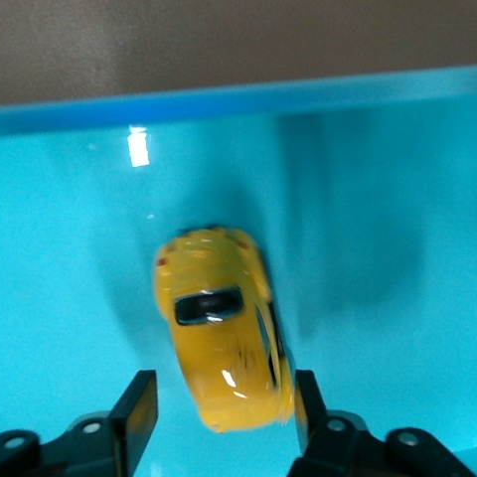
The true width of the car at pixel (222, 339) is 45 mm.
